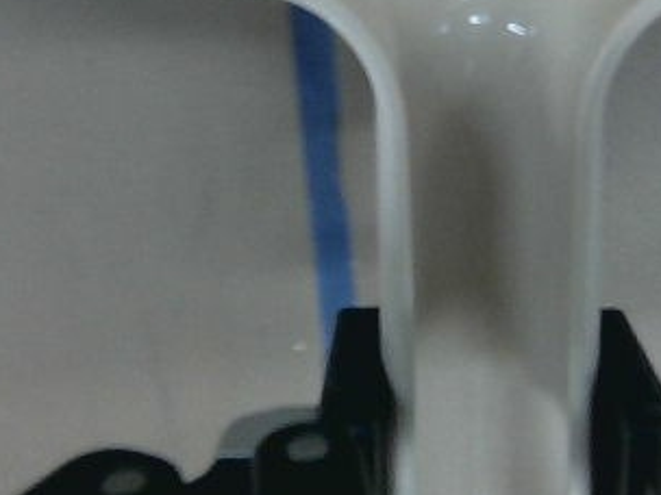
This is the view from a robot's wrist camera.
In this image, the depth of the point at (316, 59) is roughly 23.5 centimeters.
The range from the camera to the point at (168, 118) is 24.1 centimeters.
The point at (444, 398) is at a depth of 15.7 centimeters.
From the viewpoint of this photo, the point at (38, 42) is 23.5 centimeters away.
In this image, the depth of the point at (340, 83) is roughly 23.7 centimeters.
